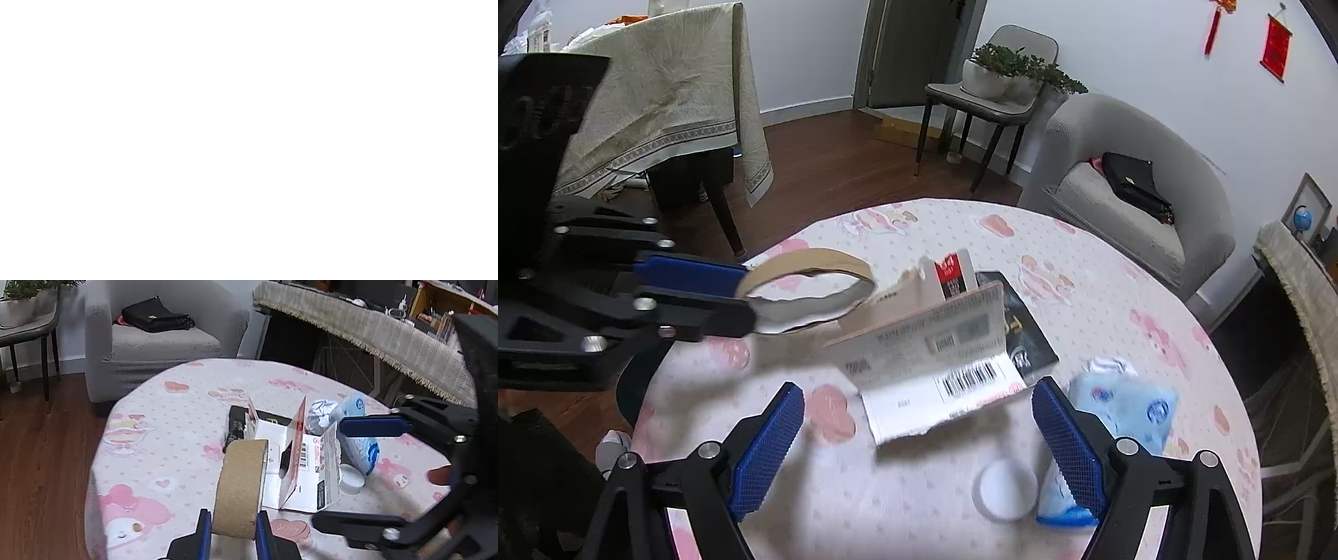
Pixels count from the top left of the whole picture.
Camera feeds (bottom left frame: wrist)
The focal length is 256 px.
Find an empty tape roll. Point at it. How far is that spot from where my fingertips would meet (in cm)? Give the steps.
Where the fingertips would meet: pixel (232, 519), depth ≈ 13.1 cm
Empty tape roll: pixel (242, 487), depth ≈ 12.0 cm
Forward = object depth − fingertip depth = 12.0 − 13.1 = -1.1 cm
Right of the fingertips ≈ 0.4 cm
Down from the fingertips ≈ -1.8 cm
Distance = √(forward² + right² + down²) = √((-1.1)² + 0.4² + (-1.8)²) = 2.1 cm
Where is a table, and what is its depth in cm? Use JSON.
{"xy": [152, 444], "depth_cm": 20.7}
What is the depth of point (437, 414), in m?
0.144
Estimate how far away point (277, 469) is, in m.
0.203
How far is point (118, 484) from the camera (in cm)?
16.6
